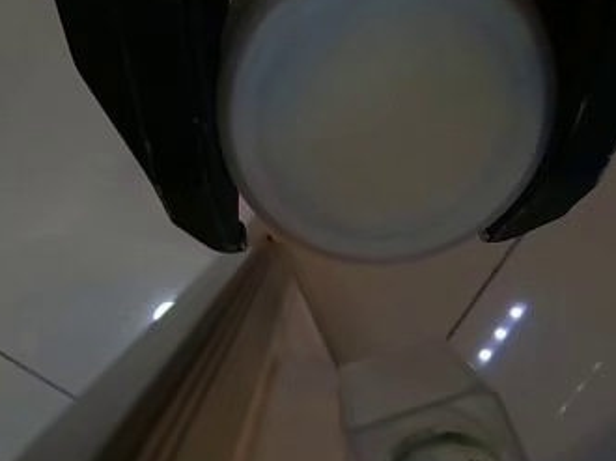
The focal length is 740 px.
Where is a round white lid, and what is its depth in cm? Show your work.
Position in the image: (385, 88)
Edges: (223, 105), (549, 105)
Span in the image = 549 - 223 = 326 px
Real span ≈ 3.5 cm
Depth = focal length · real span / span in the image = 740 · 3.5 / 326 = 7.9 cm
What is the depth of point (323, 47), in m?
0.076
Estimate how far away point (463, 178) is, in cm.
8.6
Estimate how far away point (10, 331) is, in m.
0.799
